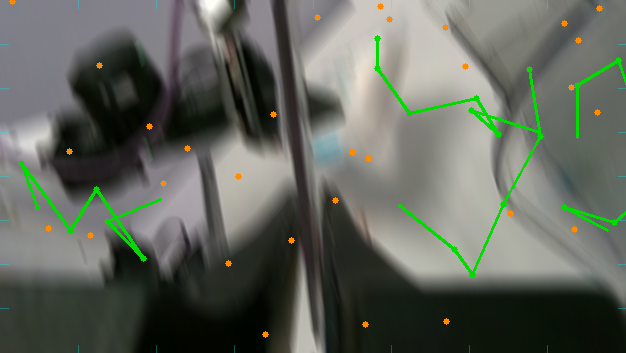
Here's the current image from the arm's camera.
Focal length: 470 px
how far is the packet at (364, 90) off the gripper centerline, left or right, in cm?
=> right 3.1
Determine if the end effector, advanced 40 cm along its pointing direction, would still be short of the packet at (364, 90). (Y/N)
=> N
